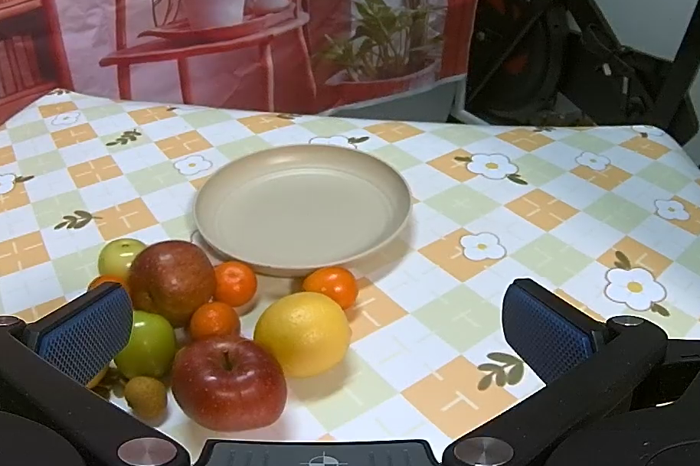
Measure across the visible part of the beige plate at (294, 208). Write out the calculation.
Actual span ≈ 19.6 cm
Opposite edges: (202, 235), (402, 178)
Span in pixels = √((402 - 202)² + (235 - 178)²) = 208 px
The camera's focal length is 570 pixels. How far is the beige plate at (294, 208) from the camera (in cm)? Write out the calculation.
Distance from the camera = focal length × actual span / span in pixels = 570 × 19.6 / 208 = 53.7 cm
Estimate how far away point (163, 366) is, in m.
0.359
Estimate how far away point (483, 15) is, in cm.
155.4
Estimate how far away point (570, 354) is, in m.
0.095
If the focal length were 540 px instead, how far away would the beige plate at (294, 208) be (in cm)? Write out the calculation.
Distance from the camera = focal length × actual span / span in pixels = 540 × 19.6 / 208 = 50.9 cm
